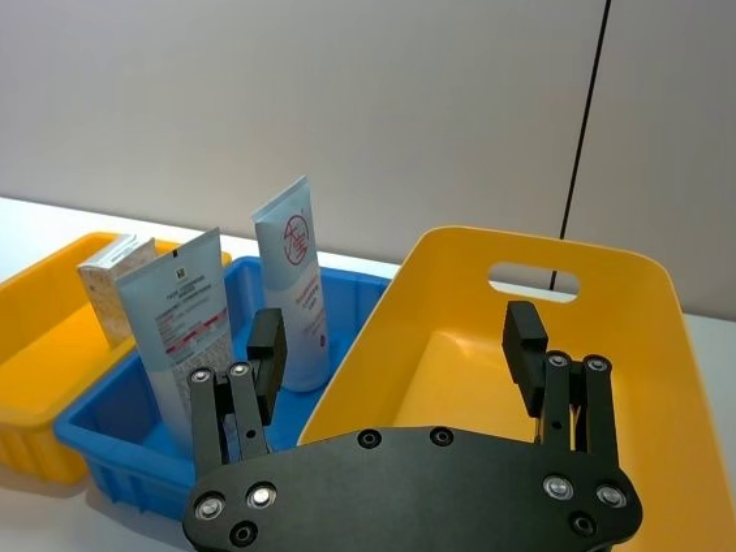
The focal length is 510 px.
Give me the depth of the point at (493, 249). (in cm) about 42.7 cm
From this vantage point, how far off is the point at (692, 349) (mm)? about 286 mm
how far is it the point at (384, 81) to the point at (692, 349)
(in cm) about 36.3 cm
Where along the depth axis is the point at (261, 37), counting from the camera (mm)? about 522 mm
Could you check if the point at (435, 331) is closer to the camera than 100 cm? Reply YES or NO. YES
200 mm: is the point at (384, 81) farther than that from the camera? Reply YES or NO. YES
